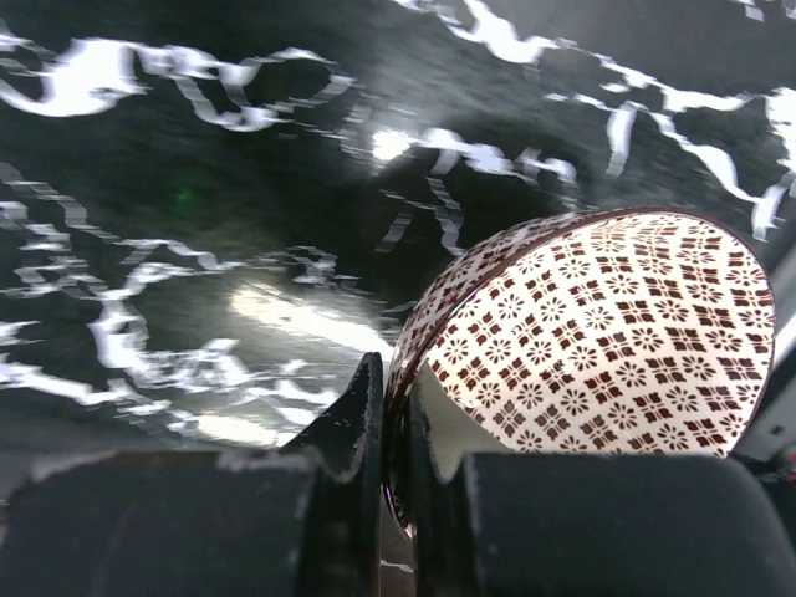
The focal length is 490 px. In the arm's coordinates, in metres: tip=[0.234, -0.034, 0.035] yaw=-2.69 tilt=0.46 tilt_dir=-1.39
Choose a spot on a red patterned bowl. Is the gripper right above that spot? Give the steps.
Red patterned bowl: pixel (610, 332)
Where the gripper would land: (386, 322)
Offset right in the image ~ 0.076 m
Offset up in the image ~ 0.000 m
Image right, in the arm's axes = (cos(yaw), sin(yaw)) = (cos(-2.69), sin(-2.69)) = (-0.900, -0.436)
Image up, in the arm's axes = (-sin(yaw), cos(yaw)) = (0.436, -0.900)
Move = offset right * image right + offset up * image up = 0.076 * (-0.900, -0.436) + 0.000 * (0.436, -0.900) = (-0.068, -0.033) m
Goal = tip + move = (0.234, -0.034) + (-0.068, -0.033) = (0.166, -0.067) m
Distance to move = sqrt((-0.068)**2 + (-0.033)**2) = 0.076 m
Lined up (within 0.02 m)? 0.076 >= 0.02, so no
